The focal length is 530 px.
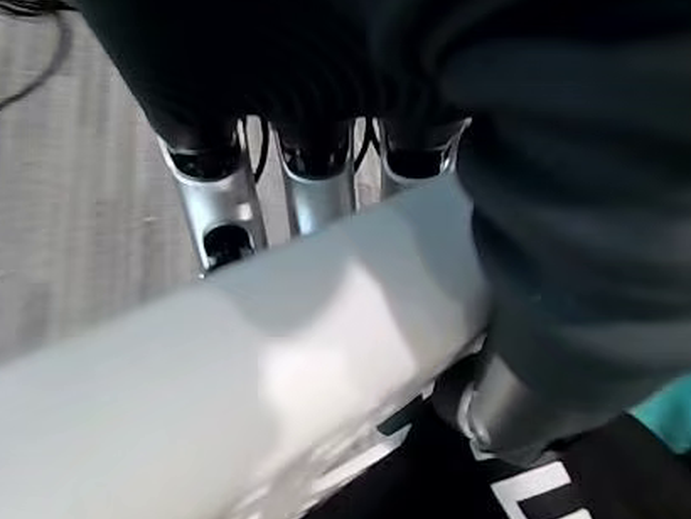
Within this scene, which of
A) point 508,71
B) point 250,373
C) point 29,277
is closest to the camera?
point 508,71

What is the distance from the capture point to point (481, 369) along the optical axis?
0.10 m

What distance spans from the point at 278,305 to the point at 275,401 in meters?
0.01

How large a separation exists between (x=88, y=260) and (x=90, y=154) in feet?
0.47

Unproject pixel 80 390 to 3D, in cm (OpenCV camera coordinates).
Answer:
(-3.2, 1.6, 6.3)

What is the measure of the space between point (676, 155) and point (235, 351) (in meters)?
0.06

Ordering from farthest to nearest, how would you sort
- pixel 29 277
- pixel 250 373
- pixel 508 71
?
1. pixel 29 277
2. pixel 250 373
3. pixel 508 71

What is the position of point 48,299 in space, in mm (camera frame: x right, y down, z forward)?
(-328, 47, 606)

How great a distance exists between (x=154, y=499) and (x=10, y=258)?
0.65 metres

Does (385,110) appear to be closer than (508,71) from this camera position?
No

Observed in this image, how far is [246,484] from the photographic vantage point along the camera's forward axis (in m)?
0.07

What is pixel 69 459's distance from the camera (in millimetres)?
61

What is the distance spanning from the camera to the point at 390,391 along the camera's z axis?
80 mm

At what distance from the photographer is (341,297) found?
78 mm

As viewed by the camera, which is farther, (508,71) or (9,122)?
(9,122)

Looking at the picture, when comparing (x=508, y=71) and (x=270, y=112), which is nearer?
(x=508, y=71)

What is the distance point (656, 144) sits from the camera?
0.04 m

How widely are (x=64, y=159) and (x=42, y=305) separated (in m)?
0.19

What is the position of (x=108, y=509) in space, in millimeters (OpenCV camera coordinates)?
(-28, 30, 61)

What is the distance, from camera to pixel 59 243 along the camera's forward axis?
638 mm

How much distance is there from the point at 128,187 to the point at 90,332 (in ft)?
2.25

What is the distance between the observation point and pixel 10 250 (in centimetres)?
61.4

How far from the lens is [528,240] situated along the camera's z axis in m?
0.06
